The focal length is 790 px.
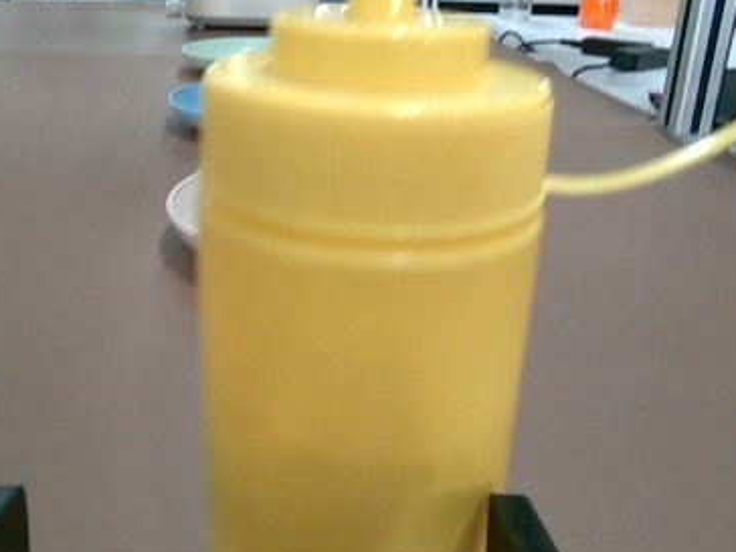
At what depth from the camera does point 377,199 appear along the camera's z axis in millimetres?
109

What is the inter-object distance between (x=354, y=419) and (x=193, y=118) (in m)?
0.628

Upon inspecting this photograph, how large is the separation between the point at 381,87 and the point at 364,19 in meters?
0.016

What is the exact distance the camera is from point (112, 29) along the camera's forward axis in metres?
1.308

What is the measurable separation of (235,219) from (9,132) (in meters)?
0.654

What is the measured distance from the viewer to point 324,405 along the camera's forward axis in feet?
0.402

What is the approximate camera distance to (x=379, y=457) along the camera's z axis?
127mm

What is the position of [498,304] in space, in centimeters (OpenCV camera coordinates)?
(2.0, 0.4, 12.3)

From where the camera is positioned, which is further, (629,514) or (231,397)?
(629,514)

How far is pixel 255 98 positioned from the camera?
11.4 cm

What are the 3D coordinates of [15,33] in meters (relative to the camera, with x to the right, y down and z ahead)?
(-0.585, -0.402, 1.236)

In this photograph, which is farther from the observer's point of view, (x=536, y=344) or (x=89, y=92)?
(x=89, y=92)

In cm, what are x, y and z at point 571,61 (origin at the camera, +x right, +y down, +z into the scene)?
(31.9, -33.8, 123.3)

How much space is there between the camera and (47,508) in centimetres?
26.3

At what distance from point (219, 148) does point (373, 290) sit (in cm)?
3.3

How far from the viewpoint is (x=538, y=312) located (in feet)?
1.389

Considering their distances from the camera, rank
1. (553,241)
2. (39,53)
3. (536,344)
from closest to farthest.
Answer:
(536,344) → (553,241) → (39,53)

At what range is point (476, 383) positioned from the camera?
0.127 m

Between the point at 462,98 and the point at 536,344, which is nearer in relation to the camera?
the point at 462,98

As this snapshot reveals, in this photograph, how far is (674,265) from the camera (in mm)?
489

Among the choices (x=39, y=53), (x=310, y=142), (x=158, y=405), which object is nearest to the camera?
(x=310, y=142)

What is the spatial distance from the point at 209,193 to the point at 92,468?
7.68 inches

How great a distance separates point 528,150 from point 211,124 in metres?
0.049
